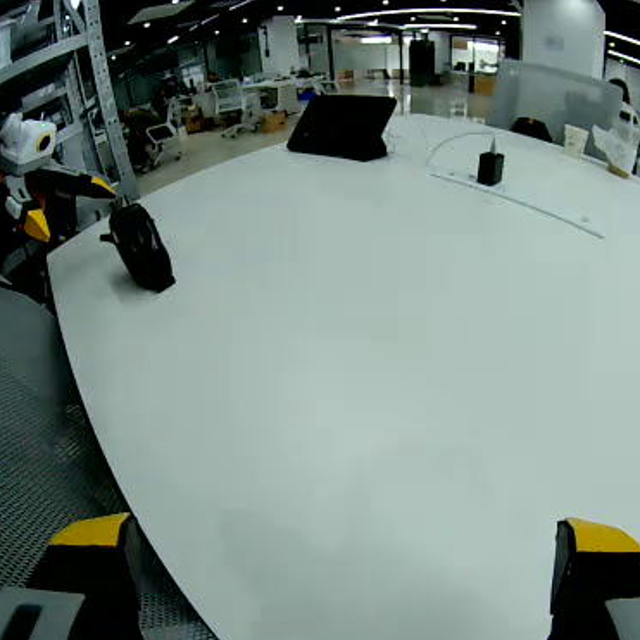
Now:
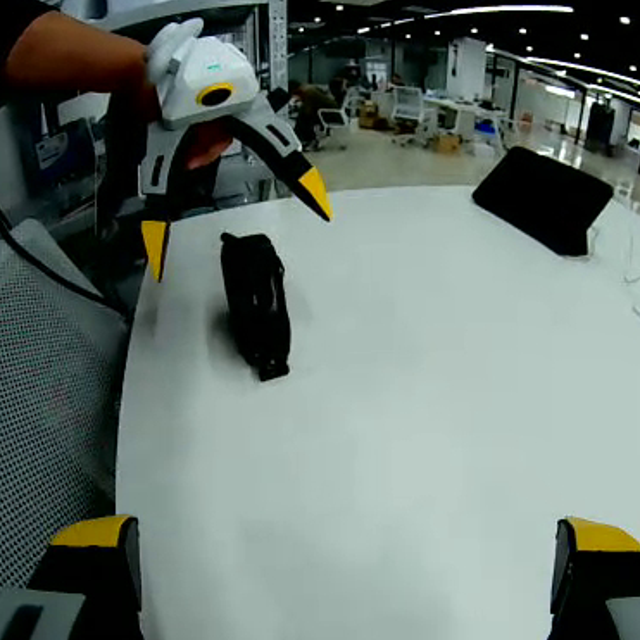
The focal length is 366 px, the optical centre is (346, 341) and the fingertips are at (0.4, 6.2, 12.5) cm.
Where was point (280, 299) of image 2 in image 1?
[157, 238]
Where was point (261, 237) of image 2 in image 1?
[133, 205]
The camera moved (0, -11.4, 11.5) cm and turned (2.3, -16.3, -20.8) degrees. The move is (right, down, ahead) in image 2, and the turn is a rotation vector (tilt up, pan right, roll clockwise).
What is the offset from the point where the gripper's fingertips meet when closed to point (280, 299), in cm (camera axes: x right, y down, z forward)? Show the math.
In image 1: (157, 238)
Lens distortion: too large to triangulate
Depth ~ 27.1 cm
Right of the camera = (x - centre x) * depth / focal length = (280 - 346) * 27.1 / 366 = -4.9 cm
Down from the camera = (y - centre y) * depth / focal length = (299 - 341) * 27.1 / 366 = -3.1 cm
Offset = (right, down, depth) - fingertips = (-4.9, -3.1, 27.1) - (0.4, 6.2, 12.5) = (-5.3, -9.3, 14.6) cm
Between the fingers? no
